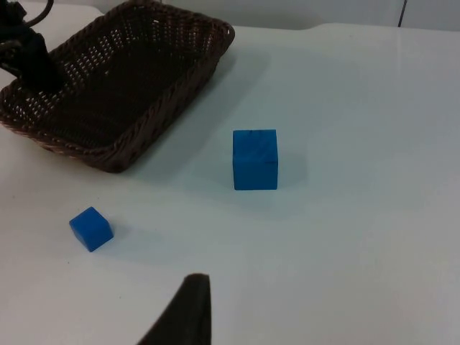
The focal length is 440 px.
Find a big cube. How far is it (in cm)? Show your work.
Location: (254, 159)
Edge pixels: (254, 130), (256, 190)
Span in the image = √((256 − 254)² + (190 − 130)²) = 60 px
True span ≈ 6.8 cm
Depth = focal length × true span ÷ span in the image = 440 × 6.8 ÷ 60 = 49.9 cm
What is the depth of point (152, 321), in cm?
40.9
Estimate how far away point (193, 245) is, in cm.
46.0
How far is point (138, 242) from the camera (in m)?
0.466
